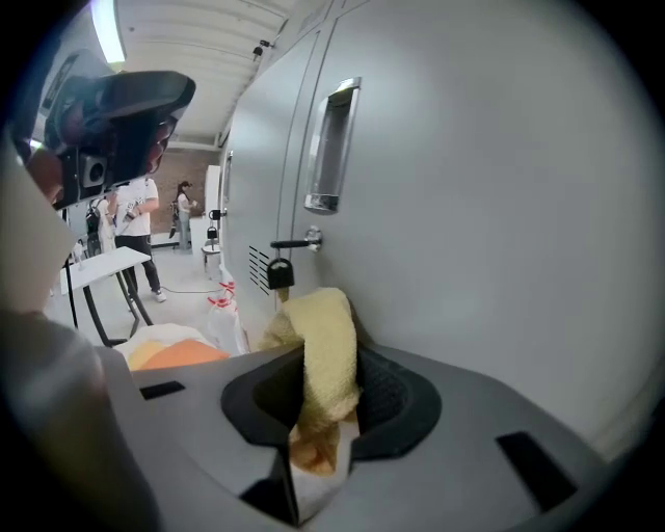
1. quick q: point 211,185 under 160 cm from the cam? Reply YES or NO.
NO
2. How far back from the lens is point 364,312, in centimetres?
10.1 cm
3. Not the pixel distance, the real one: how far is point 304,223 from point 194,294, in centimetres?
244.6 cm
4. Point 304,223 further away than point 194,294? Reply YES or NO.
NO
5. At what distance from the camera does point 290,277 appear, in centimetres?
12.0 cm
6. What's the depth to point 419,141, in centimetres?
6.1 cm
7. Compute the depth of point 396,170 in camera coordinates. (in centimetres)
7.3 cm
